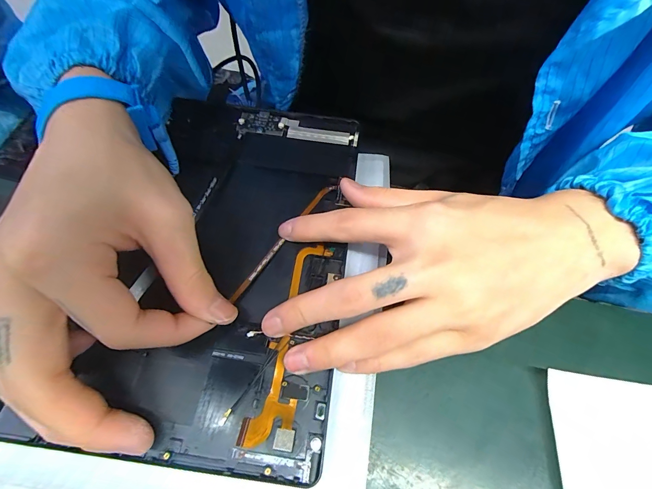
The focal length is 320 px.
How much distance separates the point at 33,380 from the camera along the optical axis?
0.119 meters

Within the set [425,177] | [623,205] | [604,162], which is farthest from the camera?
[425,177]

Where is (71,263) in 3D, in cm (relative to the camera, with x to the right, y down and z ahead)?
(-9.4, 0.7, 11.8)

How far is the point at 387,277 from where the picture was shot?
152 millimetres

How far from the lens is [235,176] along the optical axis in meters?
0.230

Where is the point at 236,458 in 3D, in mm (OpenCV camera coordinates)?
(-41, 98, 146)

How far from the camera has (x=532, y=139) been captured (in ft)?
0.758

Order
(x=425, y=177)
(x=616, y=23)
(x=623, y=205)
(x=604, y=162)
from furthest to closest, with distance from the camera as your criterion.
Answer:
1. (x=425, y=177)
2. (x=604, y=162)
3. (x=623, y=205)
4. (x=616, y=23)

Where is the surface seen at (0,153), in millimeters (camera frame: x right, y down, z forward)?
(-428, -120, 418)

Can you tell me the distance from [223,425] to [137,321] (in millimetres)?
64

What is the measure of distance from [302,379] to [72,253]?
0.116 meters

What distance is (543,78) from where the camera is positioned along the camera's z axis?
183 millimetres

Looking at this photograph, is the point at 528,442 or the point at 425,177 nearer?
the point at 528,442

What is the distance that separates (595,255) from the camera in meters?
0.164

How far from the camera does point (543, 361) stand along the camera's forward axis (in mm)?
175

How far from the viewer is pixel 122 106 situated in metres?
0.169

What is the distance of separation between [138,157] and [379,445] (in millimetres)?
183

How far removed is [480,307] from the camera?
0.500 feet

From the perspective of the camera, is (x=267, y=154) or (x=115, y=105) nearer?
(x=115, y=105)

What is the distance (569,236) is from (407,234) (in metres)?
0.085

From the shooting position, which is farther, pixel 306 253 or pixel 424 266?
pixel 306 253

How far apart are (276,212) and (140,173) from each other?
3.32 inches

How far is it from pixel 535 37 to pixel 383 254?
0.153 m
